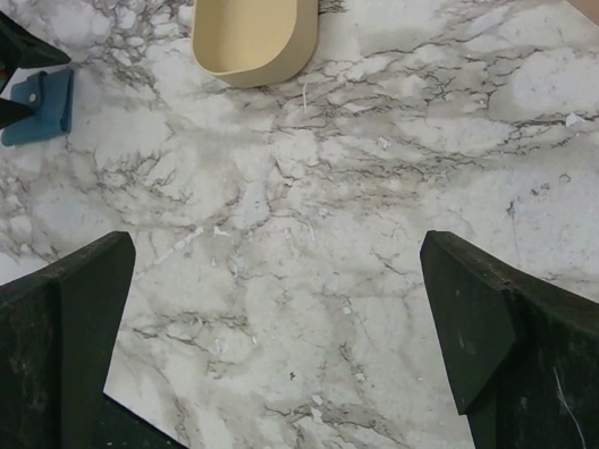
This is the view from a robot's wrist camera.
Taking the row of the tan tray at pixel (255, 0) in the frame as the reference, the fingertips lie below it.
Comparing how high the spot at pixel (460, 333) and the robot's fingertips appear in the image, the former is lower.
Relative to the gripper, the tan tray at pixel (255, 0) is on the left.
